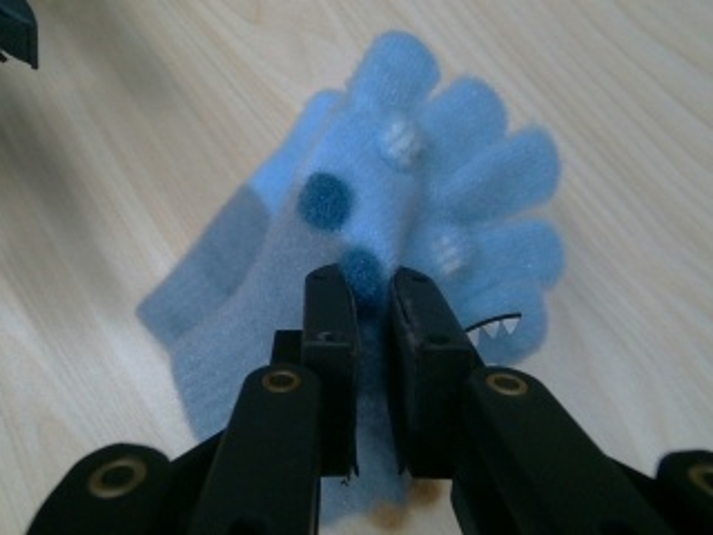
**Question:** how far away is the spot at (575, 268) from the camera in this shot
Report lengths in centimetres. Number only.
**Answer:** 19.0

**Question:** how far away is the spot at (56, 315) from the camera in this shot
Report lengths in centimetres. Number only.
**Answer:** 18.5

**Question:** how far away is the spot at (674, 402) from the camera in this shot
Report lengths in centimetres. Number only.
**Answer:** 17.9

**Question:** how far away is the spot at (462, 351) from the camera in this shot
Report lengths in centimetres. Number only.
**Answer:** 7.3

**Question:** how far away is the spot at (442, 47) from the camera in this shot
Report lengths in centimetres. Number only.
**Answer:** 21.3

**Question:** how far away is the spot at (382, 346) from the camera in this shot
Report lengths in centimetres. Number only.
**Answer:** 9.2

